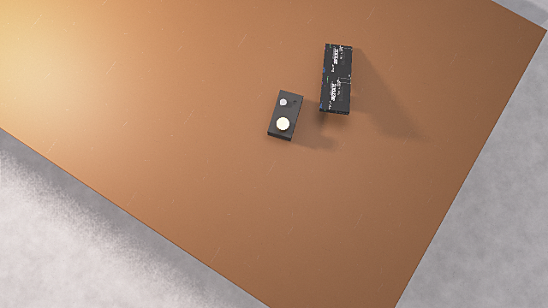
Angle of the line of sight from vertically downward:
12°
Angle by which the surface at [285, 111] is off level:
0°
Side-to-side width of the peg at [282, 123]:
3 cm
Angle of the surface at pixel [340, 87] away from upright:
70°
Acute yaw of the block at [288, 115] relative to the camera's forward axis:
17°
